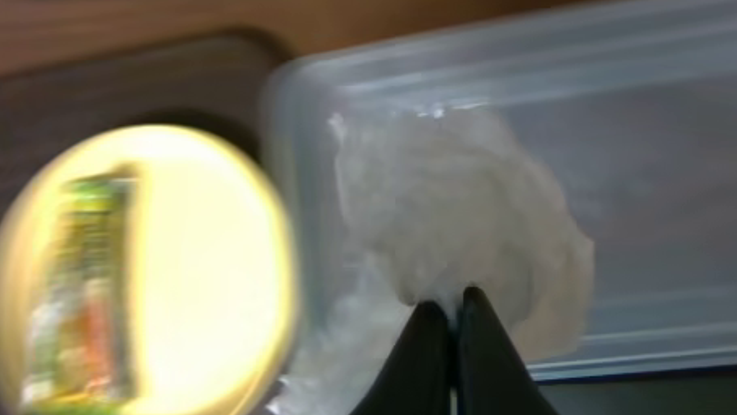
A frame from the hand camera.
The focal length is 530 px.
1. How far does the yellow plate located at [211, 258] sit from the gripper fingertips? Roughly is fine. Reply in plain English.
approx 247 mm
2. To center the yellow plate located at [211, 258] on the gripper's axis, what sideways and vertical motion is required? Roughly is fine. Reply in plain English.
Move the gripper 134 mm to the left and 114 mm down.
